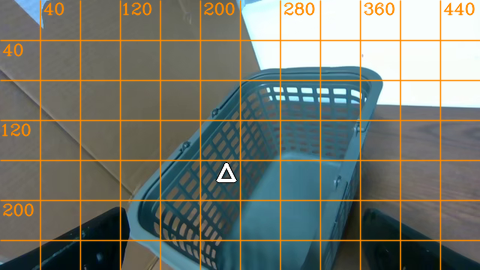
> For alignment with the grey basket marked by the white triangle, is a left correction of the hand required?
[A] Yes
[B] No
[A] Yes
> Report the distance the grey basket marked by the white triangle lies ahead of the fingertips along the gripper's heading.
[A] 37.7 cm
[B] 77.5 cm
[A] 37.7 cm
